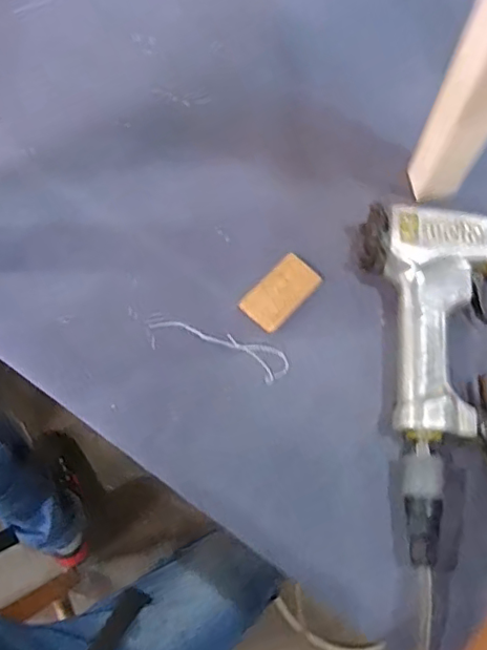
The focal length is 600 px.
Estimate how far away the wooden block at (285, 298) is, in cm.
45.8
